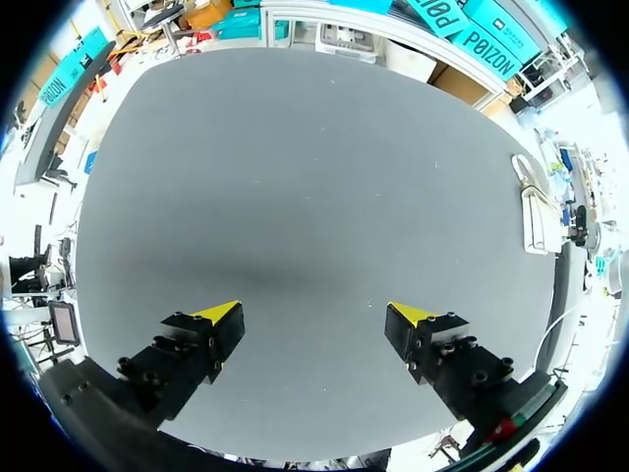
The distance from the camera to the spot at pixel 443,89 is eighty-two centimetres.
From the camera's viewpoint, the closer of the spot at pixel 468,244 and the spot at pixel 199,270 is the spot at pixel 199,270.
Looking through the camera, the spot at pixel 265,349 is about twenty centimetres away.
The segment joining the spot at pixel 468,244 and the spot at pixel 181,131 has a length of forty-four centimetres.
Looking through the camera, the spot at pixel 159,290 is about nineteen centimetres away.
By my estimate, the spot at pixel 181,131 is twenty-two centimetres from the camera.
The distance from the camera to the spot at pixel 171,174 is twenty-one centimetres.
